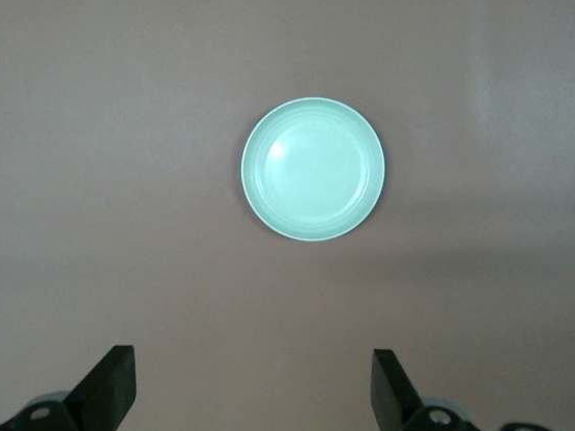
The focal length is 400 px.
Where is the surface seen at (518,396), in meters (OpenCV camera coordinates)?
(0.358, 0.280, 0.623)

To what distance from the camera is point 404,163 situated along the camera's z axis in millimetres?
581

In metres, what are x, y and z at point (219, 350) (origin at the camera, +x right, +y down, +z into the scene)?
(-0.108, 0.213, 0.629)

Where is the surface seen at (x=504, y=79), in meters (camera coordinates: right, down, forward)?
(0.301, -0.190, 0.562)

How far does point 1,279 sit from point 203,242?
33.4cm

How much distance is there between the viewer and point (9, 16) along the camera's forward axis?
0.572 metres

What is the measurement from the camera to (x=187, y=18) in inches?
22.24

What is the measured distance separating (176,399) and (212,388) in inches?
2.53

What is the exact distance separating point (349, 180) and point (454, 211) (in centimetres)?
16.0

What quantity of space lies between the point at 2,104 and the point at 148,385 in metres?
0.489

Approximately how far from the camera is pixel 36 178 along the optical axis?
60.1 cm

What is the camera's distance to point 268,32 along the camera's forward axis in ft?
1.850

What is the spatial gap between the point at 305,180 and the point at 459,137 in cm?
22.8

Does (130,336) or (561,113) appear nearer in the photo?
(561,113)

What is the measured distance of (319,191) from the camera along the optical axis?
0.586 m

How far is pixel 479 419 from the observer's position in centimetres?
63.0

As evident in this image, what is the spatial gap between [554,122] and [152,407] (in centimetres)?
74.8

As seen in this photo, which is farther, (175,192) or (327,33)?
(175,192)

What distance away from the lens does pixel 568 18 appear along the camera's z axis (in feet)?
1.802

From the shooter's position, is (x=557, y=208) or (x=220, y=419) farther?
(x=220, y=419)

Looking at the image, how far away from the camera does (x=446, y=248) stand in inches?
23.47
